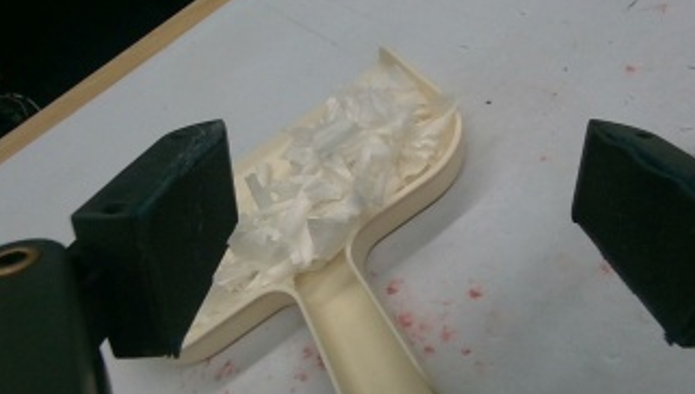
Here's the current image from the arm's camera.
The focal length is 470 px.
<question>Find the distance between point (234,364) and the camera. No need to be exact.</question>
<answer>8 inches</answer>
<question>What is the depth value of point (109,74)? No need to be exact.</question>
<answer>18 inches</answer>
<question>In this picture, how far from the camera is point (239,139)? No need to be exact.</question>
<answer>11 inches</answer>
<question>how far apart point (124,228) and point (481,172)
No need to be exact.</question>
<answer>6 inches</answer>
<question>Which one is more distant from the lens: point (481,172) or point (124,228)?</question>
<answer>point (481,172)</answer>
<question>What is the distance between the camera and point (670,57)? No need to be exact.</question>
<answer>8 inches</answer>
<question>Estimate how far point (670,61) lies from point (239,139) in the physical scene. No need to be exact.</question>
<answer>9 inches</answer>
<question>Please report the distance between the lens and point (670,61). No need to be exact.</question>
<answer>8 inches</answer>
